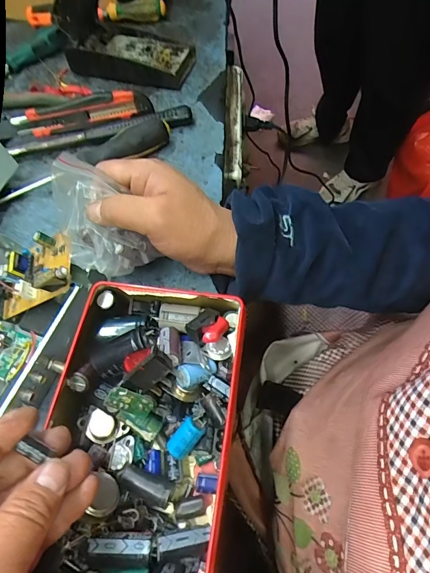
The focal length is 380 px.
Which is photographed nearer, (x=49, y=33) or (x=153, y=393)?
(x=153, y=393)

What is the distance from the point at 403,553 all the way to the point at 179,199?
25.4cm

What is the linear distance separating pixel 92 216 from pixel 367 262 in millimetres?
235

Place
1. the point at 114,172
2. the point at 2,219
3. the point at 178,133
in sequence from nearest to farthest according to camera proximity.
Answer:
the point at 114,172, the point at 2,219, the point at 178,133

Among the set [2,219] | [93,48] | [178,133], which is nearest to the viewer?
[2,219]

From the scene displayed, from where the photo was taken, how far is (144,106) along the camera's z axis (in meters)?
0.454

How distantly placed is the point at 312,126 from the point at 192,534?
5.147 ft

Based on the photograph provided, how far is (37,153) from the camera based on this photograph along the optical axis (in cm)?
44.9

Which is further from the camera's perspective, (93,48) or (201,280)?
(93,48)

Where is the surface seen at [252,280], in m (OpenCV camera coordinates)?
(0.032, -0.005, 0.318)

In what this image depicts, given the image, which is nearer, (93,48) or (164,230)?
(164,230)

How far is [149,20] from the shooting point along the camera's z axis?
0.585 m

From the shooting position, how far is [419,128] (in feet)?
3.852

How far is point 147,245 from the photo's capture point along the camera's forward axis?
0.322 m

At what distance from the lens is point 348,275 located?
0.334m

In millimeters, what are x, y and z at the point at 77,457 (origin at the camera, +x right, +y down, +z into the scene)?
(-78, 97, 216)

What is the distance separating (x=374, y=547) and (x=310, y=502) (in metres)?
0.106

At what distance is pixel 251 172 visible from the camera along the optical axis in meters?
1.525

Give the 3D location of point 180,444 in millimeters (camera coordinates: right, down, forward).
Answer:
(-24, 109, 263)

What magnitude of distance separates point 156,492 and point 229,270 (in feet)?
0.612

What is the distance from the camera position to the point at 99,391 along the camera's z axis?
26.8 cm

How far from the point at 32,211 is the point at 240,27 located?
1273mm

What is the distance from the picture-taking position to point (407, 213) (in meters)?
0.358
